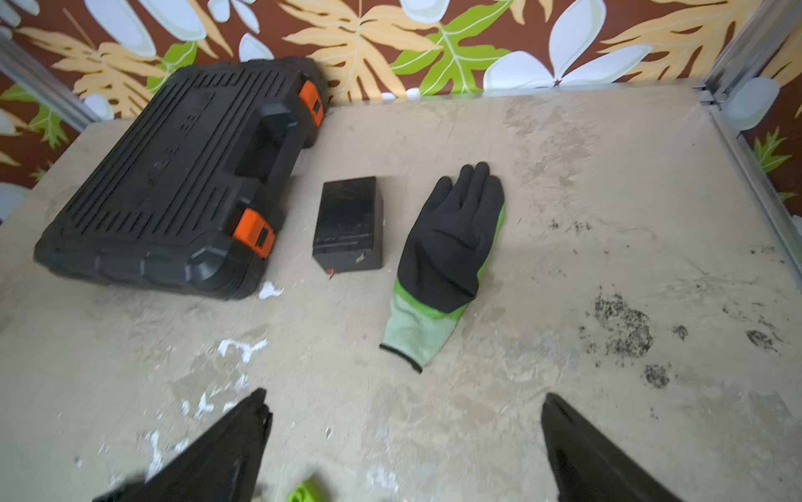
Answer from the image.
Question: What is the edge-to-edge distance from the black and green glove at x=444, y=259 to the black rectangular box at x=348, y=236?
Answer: 22 millimeters

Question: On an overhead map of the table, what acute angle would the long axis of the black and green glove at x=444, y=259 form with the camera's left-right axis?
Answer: 64 deg

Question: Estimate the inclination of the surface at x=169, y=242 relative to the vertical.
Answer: 89 deg

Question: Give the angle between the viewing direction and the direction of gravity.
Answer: 30 deg

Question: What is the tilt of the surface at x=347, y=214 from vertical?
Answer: 88 deg

